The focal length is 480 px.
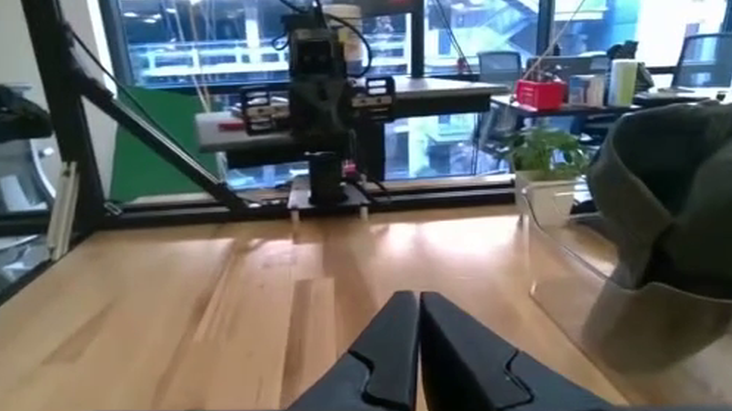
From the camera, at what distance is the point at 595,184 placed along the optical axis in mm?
321

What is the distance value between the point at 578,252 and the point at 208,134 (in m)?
0.874

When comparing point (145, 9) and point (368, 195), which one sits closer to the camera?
point (368, 195)

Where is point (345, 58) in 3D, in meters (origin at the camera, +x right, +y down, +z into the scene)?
(-0.025, -0.184, 0.612)

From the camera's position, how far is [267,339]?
0.434 metres

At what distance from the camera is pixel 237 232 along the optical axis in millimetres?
709

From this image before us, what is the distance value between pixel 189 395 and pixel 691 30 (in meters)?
4.208

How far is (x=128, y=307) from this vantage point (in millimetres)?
504

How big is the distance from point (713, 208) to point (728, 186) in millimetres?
14

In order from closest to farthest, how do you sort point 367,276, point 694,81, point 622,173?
point 622,173 → point 367,276 → point 694,81

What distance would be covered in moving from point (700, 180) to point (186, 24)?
380.5 centimetres

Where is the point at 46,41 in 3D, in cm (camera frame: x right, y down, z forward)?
(-42.1, -21.5, 64.7)

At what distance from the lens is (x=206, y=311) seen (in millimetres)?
486

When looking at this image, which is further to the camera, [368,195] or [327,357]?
[368,195]

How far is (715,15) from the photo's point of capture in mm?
3407

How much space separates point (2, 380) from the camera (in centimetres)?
39.1

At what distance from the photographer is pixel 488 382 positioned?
0.064 meters

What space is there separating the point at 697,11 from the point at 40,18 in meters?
4.114

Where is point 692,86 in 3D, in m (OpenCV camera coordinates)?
(2.198, -0.800, 3.181)

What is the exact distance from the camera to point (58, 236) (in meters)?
0.653

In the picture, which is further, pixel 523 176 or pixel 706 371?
pixel 523 176

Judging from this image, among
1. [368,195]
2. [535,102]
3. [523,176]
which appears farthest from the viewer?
[535,102]

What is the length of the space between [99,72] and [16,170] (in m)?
1.839
